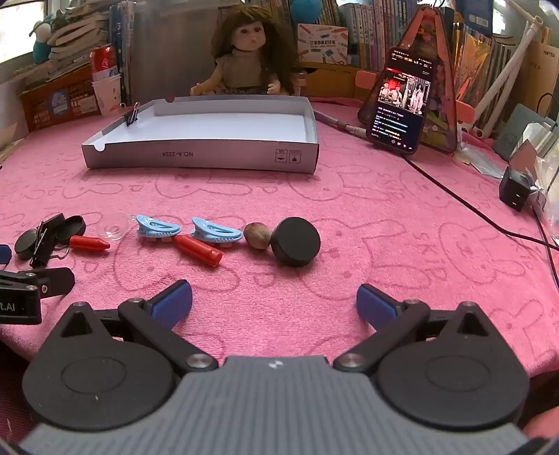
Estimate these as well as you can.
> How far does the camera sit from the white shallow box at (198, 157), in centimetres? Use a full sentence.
The white shallow box at (198, 157) has a depth from the camera of 27.0 cm.
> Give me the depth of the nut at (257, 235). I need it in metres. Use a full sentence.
Looking through the camera, the nut at (257, 235) is about 0.182 m away.
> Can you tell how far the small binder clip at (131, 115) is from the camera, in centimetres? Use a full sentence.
The distance from the camera to the small binder clip at (131, 115) is 37.0 cm.
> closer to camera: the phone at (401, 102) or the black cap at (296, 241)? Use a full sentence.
Out of the phone at (401, 102) and the black cap at (296, 241), closest to the camera is the black cap.
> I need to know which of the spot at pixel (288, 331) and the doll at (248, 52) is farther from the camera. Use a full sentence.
From the camera's viewpoint, the farther of the spot at pixel (288, 331) and the doll at (248, 52) is the doll at (248, 52).
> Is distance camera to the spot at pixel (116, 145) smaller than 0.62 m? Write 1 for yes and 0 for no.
1
